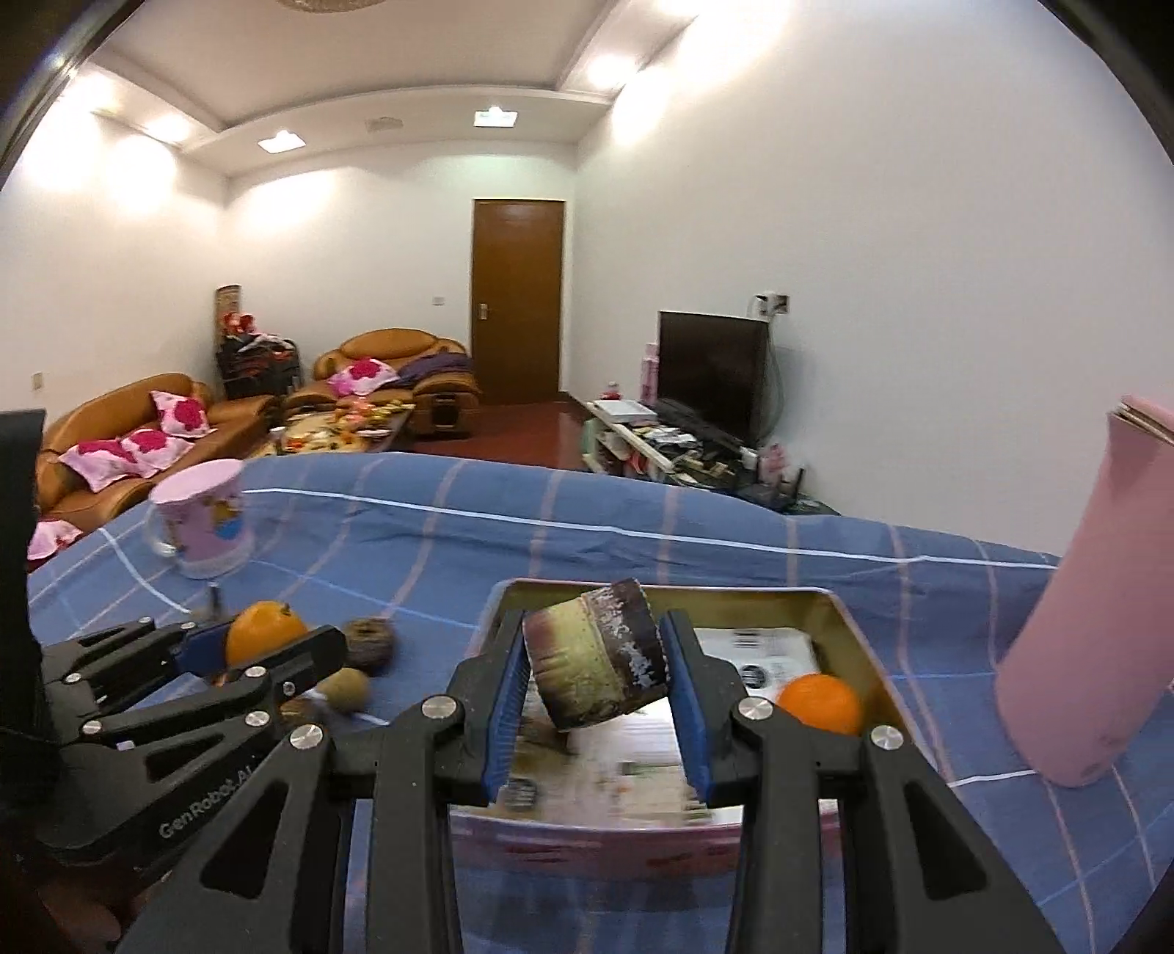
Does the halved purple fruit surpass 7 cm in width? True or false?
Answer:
false
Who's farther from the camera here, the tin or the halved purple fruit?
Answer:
tin
